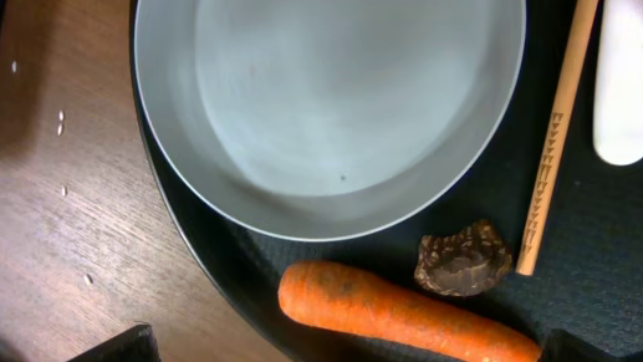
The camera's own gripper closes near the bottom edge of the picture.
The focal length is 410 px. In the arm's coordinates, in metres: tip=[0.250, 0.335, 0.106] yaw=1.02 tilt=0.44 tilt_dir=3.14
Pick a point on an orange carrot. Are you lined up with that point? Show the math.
Orange carrot: pixel (336, 297)
Spot straight below the gripper: (402, 258)
Error right in the picture ≈ -0.027 m
Error up in the picture ≈ -0.014 m
Picture right, in the arm's axes = (cos(yaw), sin(yaw)) = (cos(1.02), sin(1.02)) = (0.523, 0.852)
Picture up, in the arm's axes = (-sin(yaw), cos(yaw)) = (-0.852, 0.523)
Move = error right × picture right + error up × picture up = -0.027 × (0.523, 0.852) + (-0.014) × (-0.852, 0.523) = (-0.002, -0.030) m
New position = tip + move = (0.250, 0.335) + (-0.002, -0.030) = (0.248, 0.305) m
Length of the move = √((-0.002)² + (-0.030)²) = 0.030 m
Lined up (within 0.02 m)? 0.030 ≥ 0.02, so no
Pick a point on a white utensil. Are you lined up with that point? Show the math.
White utensil: pixel (623, 85)
Spot straight below the gripper: (402, 258)
Error right in the picture ≈ 0.093 m
Error up in the picture ≈ 0.080 m
Picture right, in the arm's axes = (cos(yaw), sin(yaw)) = (cos(1.02), sin(1.02)) = (0.523, 0.852)
Picture up, in the arm's axes = (-sin(yaw), cos(yaw)) = (-0.852, 0.523)
Move = error right × picture right + error up × picture up = 0.093 × (0.523, 0.852) + 0.080 × (-0.852, 0.523) = (-0.020, 0.121) m
New position = tip + move = (0.250, 0.335) + (-0.020, 0.121) = (0.230, 0.456) m
Length of the move = √((-0.020)² + 0.121²) = 0.123 m
Lined up (within 0.02 m)? 0.123 ≥ 0.02, so no
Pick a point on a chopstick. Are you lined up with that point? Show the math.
Chopstick: pixel (552, 154)
Spot straight below the gripper: (402, 258)
Error right in the picture ≈ 0.067 m
Error up in the picture ≈ 0.050 m
Picture right, in the arm's axes = (cos(yaw), sin(yaw)) = (cos(1.02), sin(1.02)) = (0.523, 0.852)
Picture up, in the arm's axes = (-sin(yaw), cos(yaw)) = (-0.852, 0.523)
Move = error right × picture right + error up × picture up = 0.067 × (0.523, 0.852) + 0.050 × (-0.852, 0.523) = (-0.008, 0.083) m
New position = tip + move = (0.250, 0.335) + (-0.008, 0.083) = (0.242, 0.418) m
Length of the move = √((-0.008)² + 0.083²) = 0.083 m
Lined up (within 0.02 m)? 0.083 ≥ 0.02, so no
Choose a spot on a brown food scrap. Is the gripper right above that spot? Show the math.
Brown food scrap: pixel (464, 259)
Spot straight below the gripper: (402, 258)
Error right in the picture ≈ 0.030 m
Error up in the picture ≈ 0.005 m
Picture right, in the arm's axes = (cos(yaw), sin(yaw)) = (cos(1.02), sin(1.02)) = (0.523, 0.852)
Picture up, in the arm's axes = (-sin(yaw), cos(yaw)) = (-0.852, 0.523)
Move = error right × picture right + error up × picture up = 0.030 × (0.523, 0.852) + 0.005 × (-0.852, 0.523) = (0.011, 0.028) m
New position = tip + move = (0.250, 0.335) + (0.011, 0.028) = (0.261, 0.363) m
Length of the move = √(0.011² + 0.028²) = 0.030 m
Lined up (within 0.02 m)? 0.030 ≥ 0.02, so no
